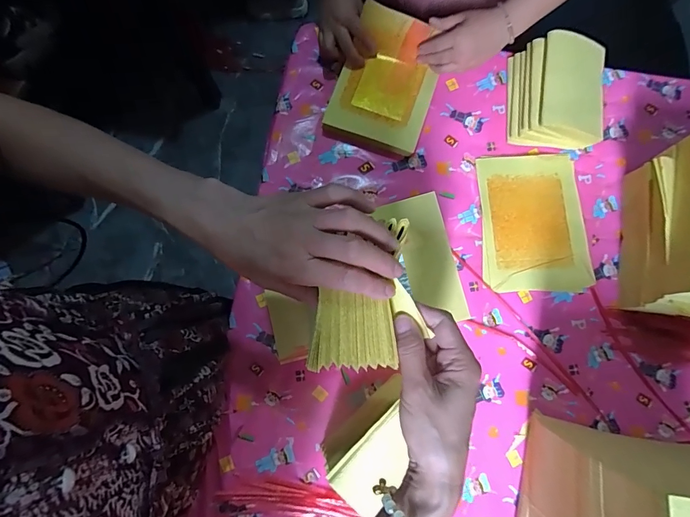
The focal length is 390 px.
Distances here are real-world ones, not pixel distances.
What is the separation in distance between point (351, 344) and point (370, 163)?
433 mm

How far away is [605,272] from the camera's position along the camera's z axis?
642 millimetres

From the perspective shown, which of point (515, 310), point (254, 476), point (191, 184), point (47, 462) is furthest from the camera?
point (515, 310)

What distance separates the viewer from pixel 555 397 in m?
0.605

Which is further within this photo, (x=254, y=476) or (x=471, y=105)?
(x=471, y=105)

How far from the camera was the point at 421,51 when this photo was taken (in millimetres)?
640

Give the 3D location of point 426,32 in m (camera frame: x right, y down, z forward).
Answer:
(0.131, -0.363, 0.623)

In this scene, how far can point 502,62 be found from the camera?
69.7 cm

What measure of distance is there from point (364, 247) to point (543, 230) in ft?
1.623

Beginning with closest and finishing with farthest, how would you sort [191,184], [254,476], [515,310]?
[191,184] → [254,476] → [515,310]

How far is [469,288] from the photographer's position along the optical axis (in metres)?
0.632

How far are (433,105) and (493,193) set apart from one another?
186mm

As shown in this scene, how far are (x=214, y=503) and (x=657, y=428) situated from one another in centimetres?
67.5

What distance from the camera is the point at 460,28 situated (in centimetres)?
59.0

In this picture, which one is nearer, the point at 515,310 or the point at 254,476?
the point at 254,476

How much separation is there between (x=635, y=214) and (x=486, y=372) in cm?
34.9

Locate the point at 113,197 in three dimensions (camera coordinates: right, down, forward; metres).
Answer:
(-0.190, -0.050, 0.318)

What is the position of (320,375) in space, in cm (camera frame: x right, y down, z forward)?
(-3.8, 18.5, 61.2)

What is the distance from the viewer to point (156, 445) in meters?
0.310

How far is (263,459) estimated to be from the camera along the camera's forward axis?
58.3 centimetres

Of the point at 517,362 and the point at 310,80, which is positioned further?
the point at 310,80

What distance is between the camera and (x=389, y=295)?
0.978 ft

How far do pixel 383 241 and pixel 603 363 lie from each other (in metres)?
0.534
